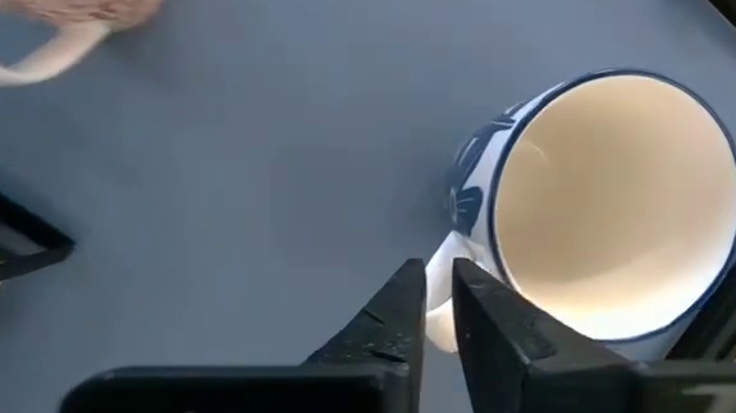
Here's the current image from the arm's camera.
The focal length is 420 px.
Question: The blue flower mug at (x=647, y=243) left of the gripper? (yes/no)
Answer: No.

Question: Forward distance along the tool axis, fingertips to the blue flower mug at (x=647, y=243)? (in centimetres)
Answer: Only counting the approach direction, the blue flower mug at (x=647, y=243) is forward of the fingertip plane by 5.5 centimetres.

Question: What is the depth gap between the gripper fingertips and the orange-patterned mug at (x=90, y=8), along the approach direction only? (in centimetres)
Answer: The gripper's remaining advance to be level with the orange-patterned mug at (x=90, y=8) is 8.5 centimetres.

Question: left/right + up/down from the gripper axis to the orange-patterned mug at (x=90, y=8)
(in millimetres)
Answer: To center the orange-patterned mug at (x=90, y=8) on the tool axis, the gripper moves 136 millimetres to the left and 74 millimetres up.

